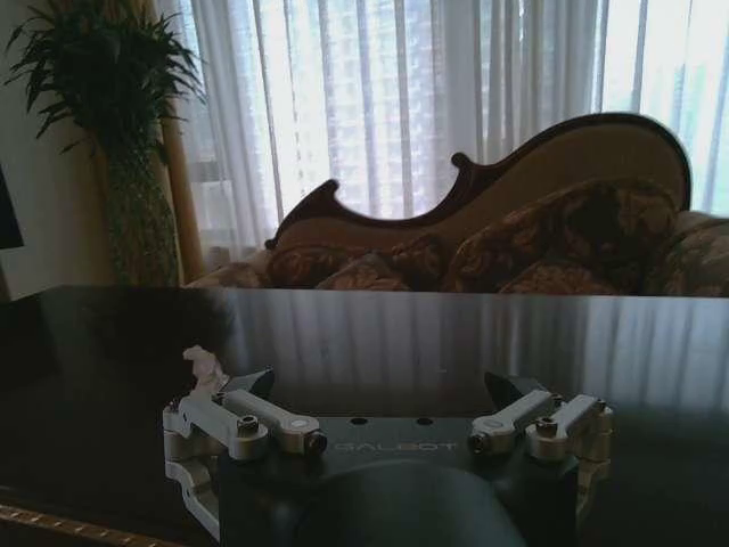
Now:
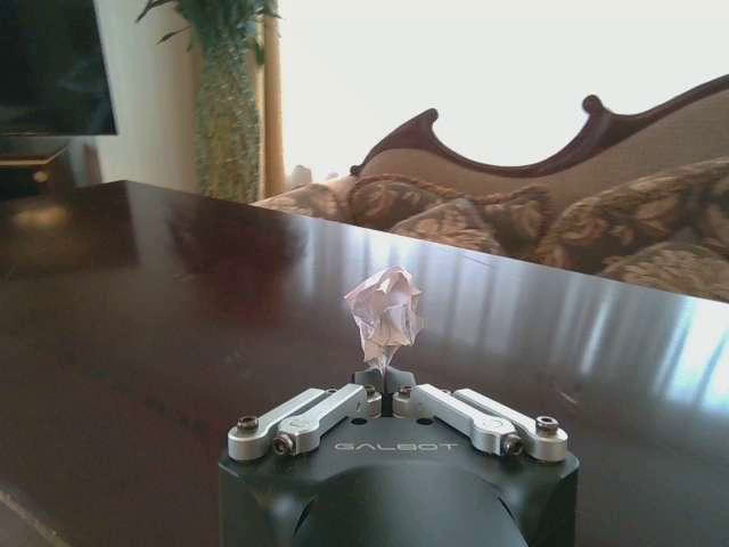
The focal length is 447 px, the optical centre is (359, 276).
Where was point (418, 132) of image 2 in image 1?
[322, 202]
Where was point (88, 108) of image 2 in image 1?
out of view
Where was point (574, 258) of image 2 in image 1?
[473, 287]
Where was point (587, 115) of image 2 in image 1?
[458, 169]
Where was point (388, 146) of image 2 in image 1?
[297, 218]
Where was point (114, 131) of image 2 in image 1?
[20, 243]
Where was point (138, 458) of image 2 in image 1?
[153, 464]
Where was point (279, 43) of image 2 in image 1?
[181, 140]
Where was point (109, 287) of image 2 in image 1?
[85, 369]
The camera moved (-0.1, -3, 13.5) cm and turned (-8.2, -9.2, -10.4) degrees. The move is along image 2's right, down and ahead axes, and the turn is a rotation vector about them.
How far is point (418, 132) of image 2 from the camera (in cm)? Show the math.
Same point in image 1: (322, 202)
Lens distortion: small
Corrected for the turn = (322, 202) rotated by (8.2, 9.2, 10.4) degrees = (414, 135)
Disparity in x = 414 − 418 = -4 px, too small to triangulate
Estimated depth ≈ 174.7 cm
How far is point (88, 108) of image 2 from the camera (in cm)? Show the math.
Same point in image 1: out of view, so can't triangulate
Estimated depth ≈ 203.2 cm
